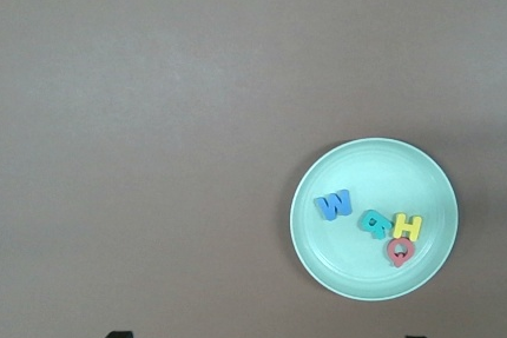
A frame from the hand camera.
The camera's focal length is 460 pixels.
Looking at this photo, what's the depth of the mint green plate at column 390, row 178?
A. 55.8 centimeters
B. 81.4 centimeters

A. 55.8 centimeters

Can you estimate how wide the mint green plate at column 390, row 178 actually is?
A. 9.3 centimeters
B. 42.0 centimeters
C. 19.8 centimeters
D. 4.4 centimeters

C. 19.8 centimeters

